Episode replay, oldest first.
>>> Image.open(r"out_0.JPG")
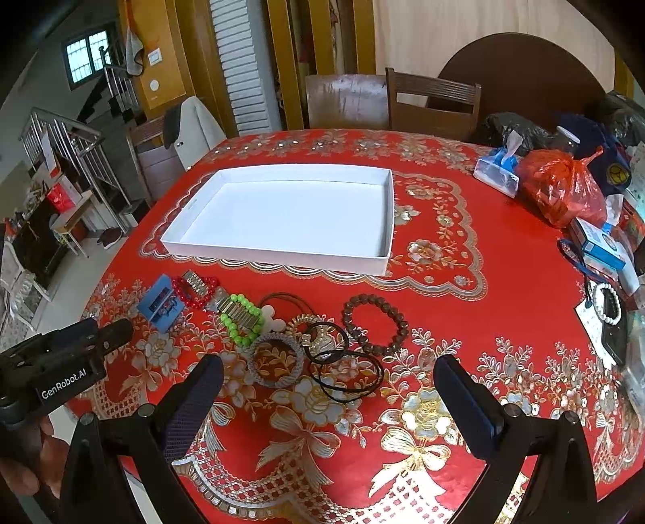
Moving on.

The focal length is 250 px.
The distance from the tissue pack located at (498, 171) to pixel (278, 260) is 17.9in.
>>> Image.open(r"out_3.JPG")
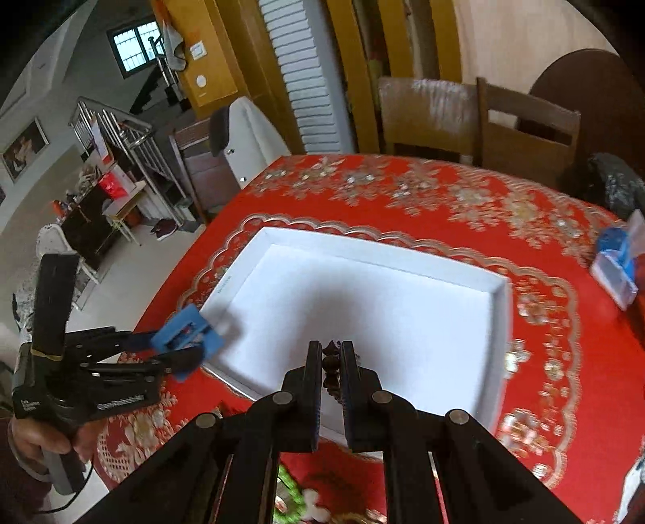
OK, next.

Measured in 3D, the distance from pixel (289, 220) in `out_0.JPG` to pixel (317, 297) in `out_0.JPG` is 5.6in.
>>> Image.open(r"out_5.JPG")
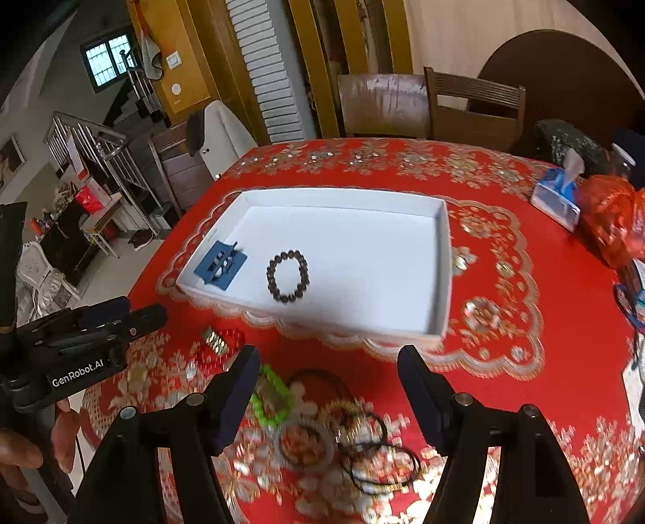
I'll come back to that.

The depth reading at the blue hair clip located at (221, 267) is 12.7in.
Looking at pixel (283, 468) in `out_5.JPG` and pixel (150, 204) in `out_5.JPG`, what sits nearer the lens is pixel (283, 468) in `out_5.JPG`.
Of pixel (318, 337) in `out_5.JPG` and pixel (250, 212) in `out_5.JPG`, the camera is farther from pixel (250, 212) in `out_5.JPG`.
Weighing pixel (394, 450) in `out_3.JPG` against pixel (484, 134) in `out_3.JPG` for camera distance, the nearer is pixel (394, 450) in `out_3.JPG`.
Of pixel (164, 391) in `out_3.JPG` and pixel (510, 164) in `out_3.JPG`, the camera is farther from pixel (510, 164) in `out_3.JPG`.
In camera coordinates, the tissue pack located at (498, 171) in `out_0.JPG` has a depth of 14.6in.
